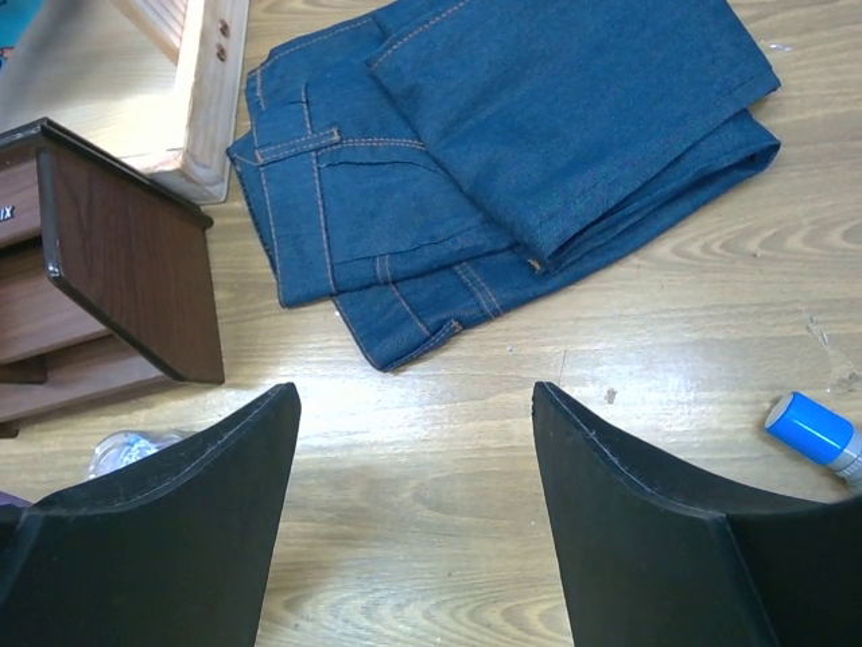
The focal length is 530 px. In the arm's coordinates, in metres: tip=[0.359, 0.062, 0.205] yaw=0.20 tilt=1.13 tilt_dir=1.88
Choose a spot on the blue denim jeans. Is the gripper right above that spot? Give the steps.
Blue denim jeans: pixel (447, 161)
Where the gripper would land: (490, 430)
Gap right in the picture ≈ -0.018 m
Gap up in the picture ≈ 0.170 m
Picture right, in the arm's axes = (cos(yaw), sin(yaw)) = (cos(0.20), sin(0.20)) = (0.980, 0.199)
Picture up, in the arm's axes = (-sin(yaw), cos(yaw)) = (-0.199, 0.980)
Move = gap right · picture right + gap up · picture up = -0.018 · (0.980, 0.199) + 0.170 · (-0.199, 0.980) = (-0.051, 0.163) m
New position = tip + move = (0.359, 0.062) + (-0.051, 0.163) = (0.308, 0.225) m
Distance to move = √((-0.051)² + 0.163²) = 0.171 m
Lined up (within 0.02 m)? 0.171 ≥ 0.02, so no
